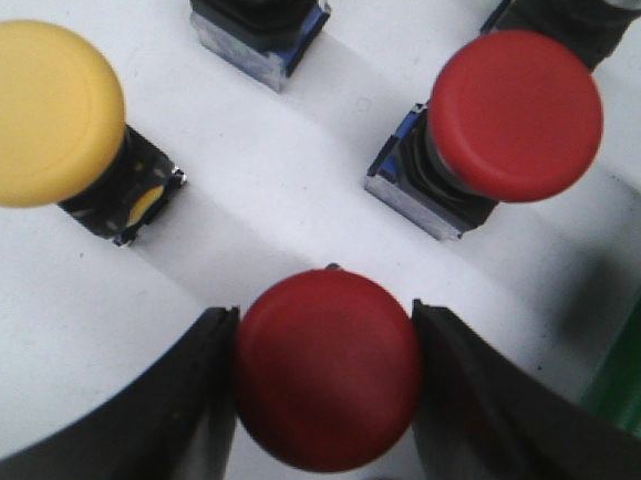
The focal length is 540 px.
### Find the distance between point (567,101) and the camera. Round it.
12 cm

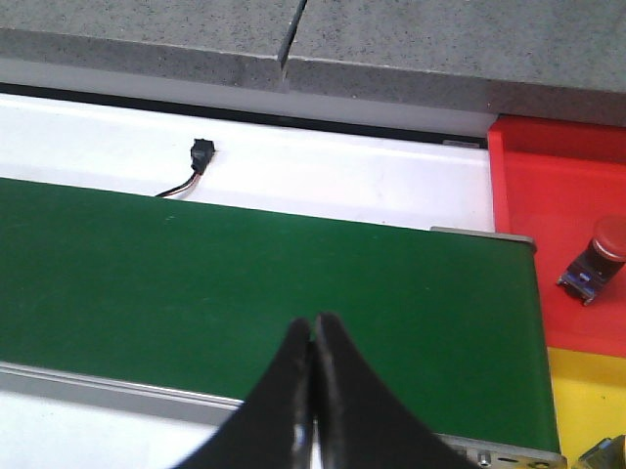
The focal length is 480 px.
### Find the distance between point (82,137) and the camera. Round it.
53 cm

